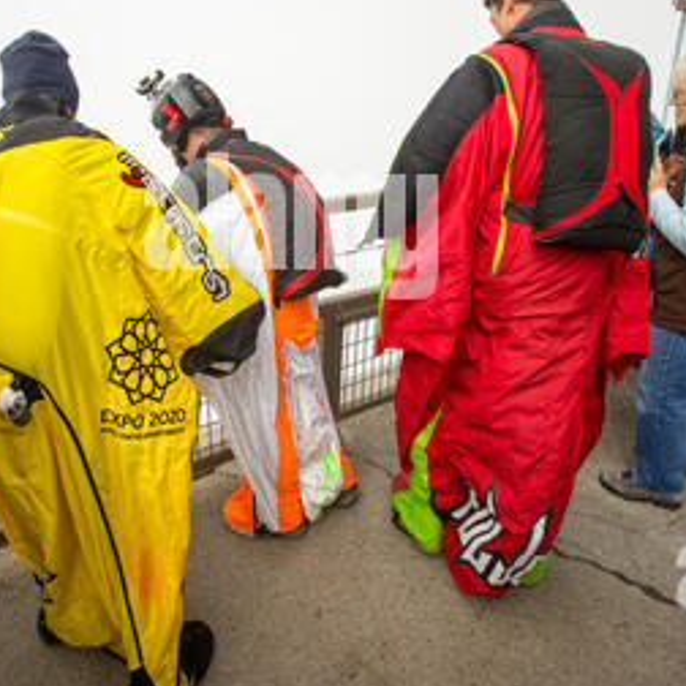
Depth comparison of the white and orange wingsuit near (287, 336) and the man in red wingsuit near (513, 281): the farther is the white and orange wingsuit.
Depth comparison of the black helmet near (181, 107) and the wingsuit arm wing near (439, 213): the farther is the black helmet.
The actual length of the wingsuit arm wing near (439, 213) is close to 3 ft.
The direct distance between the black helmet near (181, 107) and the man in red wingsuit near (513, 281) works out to 4 ft.
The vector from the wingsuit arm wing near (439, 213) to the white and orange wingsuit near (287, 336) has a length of 2 ft.
